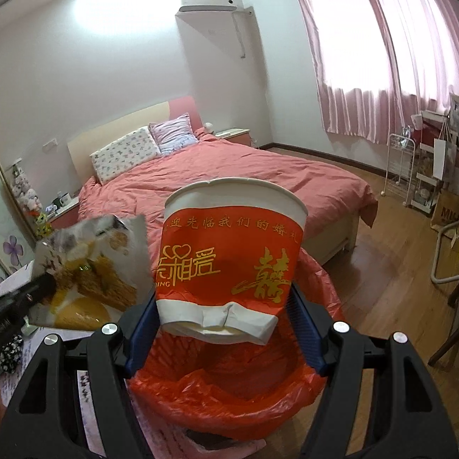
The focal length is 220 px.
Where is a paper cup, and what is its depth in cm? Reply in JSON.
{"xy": [231, 241], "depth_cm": 10.1}
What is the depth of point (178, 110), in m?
2.099
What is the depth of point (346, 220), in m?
1.002
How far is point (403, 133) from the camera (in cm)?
120.0
